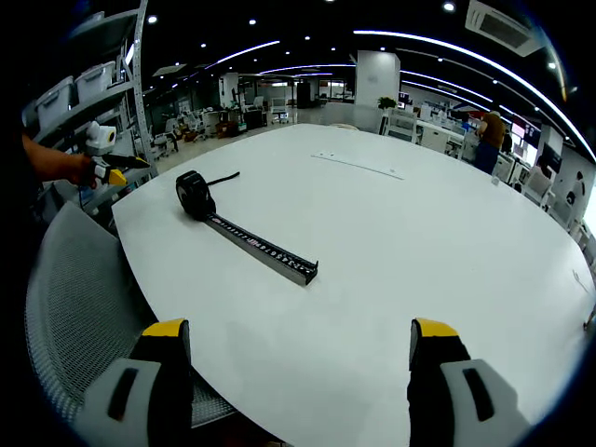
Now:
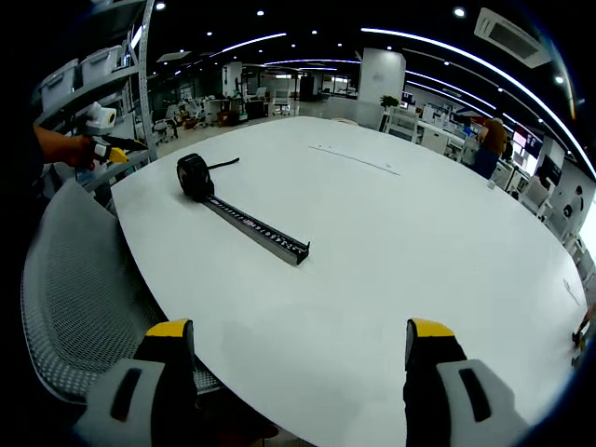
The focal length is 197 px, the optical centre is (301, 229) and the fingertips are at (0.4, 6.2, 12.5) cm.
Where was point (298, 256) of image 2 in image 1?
[306, 276]
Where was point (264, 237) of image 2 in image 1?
[270, 256]
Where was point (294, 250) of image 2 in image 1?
[302, 270]
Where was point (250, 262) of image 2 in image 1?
[257, 284]
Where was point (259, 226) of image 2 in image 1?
[264, 246]
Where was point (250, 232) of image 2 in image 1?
[254, 252]
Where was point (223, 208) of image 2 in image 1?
[226, 226]
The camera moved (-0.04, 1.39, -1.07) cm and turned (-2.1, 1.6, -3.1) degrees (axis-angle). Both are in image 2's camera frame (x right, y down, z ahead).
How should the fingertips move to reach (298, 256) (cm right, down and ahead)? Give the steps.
In image 1: (306, 276)
Lens distortion: too large to triangulate
Estimated depth ≈ 24.2 cm
Right of the camera = (x − centre x) × depth ÷ focal length = (298 − 301) × 24.2 ÷ 197 = -0.4 cm
Down from the camera = (y − centre y) × depth ÷ focal length = (256 − 229) × 24.2 ÷ 197 = 3.3 cm
From the fingertips = (right, down, depth) − fingertips = (-0.4, 3.3, 24.2) − (0.4, 6.2, 12.5) = (-0.8, -2.9, 11.7) cm
Would the fingertips close on that exact spot? no
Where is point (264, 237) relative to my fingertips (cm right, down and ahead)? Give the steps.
In image 1: (270, 256)
Lens distortion: too large to triangulate
Estimated depth ≈ 26.6 cm
Right of the camera = (x − centre x) × depth ÷ focal length = (264 − 301) × 26.6 ÷ 197 = -5.0 cm
Down from the camera = (y − centre y) × depth ÷ focal length = (237 − 229) × 26.6 ÷ 197 = 1.1 cm
From the fingertips = (right, down, depth) − fingertips = (-5.0, 1.1, 26.6) − (0.4, 6.2, 12.5) = (-5.4, -5.1, 14.1) cm
Would the fingertips close on that exact spot? no
